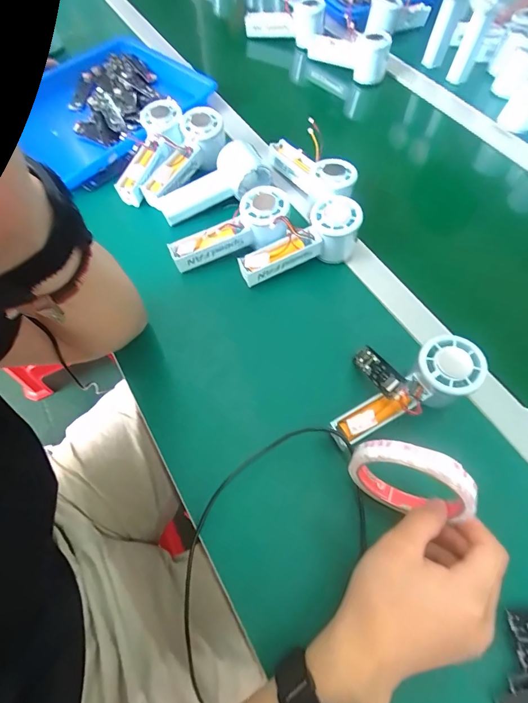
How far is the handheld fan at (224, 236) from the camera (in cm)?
42.6
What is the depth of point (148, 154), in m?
0.470
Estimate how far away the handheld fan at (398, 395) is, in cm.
32.4
